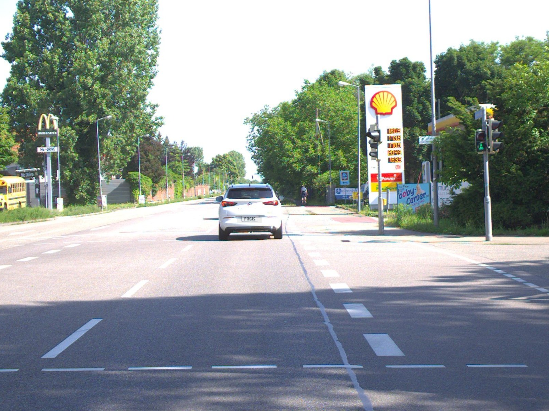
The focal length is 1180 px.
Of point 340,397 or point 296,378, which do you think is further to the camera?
point 296,378

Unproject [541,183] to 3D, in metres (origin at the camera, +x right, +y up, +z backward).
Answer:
(7.97, 0.65, -35.02)

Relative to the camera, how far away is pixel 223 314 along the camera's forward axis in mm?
14041

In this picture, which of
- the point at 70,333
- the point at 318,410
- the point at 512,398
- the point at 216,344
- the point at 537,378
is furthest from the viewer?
the point at 70,333

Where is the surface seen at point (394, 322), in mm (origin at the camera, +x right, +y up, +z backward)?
(1357, -1315, -13277)

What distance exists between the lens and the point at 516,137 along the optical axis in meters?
35.4

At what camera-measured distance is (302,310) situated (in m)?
14.5

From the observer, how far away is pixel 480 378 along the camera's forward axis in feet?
30.9

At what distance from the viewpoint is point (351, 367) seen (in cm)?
1009

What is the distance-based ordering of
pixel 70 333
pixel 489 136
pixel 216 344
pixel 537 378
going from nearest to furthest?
1. pixel 537 378
2. pixel 216 344
3. pixel 70 333
4. pixel 489 136

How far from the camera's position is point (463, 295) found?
1604cm

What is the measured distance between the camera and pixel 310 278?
64.3 ft

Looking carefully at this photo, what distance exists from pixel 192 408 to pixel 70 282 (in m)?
11.6

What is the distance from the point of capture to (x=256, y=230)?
1285 inches

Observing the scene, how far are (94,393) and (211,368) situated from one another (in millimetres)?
1496

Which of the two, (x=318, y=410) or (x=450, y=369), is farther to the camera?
(x=450, y=369)

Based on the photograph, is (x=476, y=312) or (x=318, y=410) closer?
(x=318, y=410)

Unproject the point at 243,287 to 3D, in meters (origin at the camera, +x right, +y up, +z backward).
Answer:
(-0.46, -1.24, -17.81)

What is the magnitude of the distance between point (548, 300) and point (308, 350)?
5589 millimetres

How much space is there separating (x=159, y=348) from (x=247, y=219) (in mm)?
21285

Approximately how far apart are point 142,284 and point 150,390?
381 inches

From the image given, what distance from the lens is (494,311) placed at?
14.2m

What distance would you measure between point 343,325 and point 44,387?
459 cm
